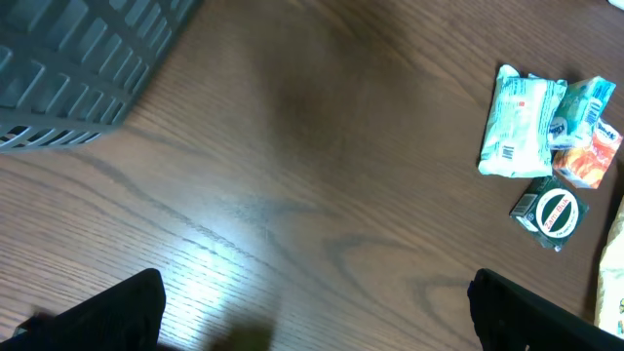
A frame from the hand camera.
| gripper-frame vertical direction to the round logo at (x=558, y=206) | down |
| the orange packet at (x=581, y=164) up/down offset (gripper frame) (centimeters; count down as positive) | 7.1 |
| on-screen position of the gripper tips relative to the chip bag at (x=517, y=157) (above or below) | below |
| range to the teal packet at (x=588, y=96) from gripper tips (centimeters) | 39.1 |
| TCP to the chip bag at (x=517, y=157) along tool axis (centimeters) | 24.8 |
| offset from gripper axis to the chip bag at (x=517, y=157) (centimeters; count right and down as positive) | (22.2, 6.1) |
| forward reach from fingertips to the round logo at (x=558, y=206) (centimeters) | 23.6 |
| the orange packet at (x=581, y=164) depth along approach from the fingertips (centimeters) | 25.4 |
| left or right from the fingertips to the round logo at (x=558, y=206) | right |
